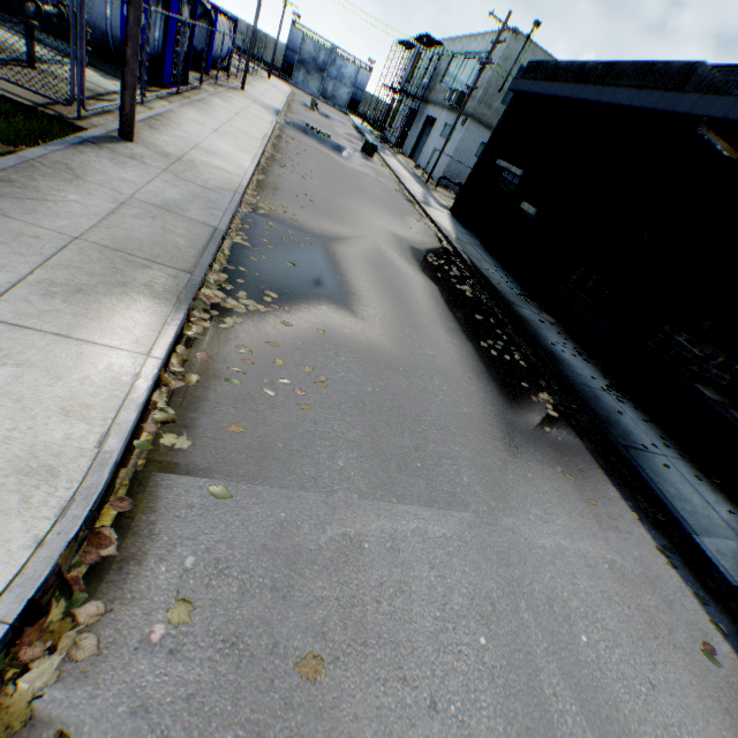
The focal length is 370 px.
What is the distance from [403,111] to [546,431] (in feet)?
158

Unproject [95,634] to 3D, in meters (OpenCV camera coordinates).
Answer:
(-1.62, 1.57, 2.18)

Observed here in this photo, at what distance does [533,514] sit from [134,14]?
1061 cm

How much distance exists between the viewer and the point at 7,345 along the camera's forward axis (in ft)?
10.3

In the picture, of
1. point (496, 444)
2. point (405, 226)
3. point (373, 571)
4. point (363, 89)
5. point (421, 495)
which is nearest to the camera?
point (373, 571)

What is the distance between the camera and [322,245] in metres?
8.75

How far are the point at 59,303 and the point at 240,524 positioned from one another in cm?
290

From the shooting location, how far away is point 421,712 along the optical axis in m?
2.60

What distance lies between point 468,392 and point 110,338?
5.13 m

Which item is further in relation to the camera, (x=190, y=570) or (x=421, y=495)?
(x=421, y=495)

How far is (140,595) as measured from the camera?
2416 mm

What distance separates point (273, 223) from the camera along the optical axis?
8.48 m

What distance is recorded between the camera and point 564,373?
8648 mm

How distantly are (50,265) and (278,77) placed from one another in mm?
59207

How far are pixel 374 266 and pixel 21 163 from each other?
6445mm

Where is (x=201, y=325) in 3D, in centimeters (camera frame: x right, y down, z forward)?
(-212, -55, 467)

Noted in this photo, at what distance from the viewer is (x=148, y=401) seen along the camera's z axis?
11.6 ft

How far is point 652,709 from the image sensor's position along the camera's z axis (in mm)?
3365

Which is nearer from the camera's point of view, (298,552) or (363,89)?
(298,552)

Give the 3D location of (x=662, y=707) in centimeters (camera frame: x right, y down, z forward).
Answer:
(273, 314, 343)

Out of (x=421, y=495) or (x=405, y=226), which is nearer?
(x=421, y=495)

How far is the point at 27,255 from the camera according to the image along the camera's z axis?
4.03m

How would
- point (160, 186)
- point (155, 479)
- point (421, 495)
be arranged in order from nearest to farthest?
point (155, 479) < point (421, 495) < point (160, 186)
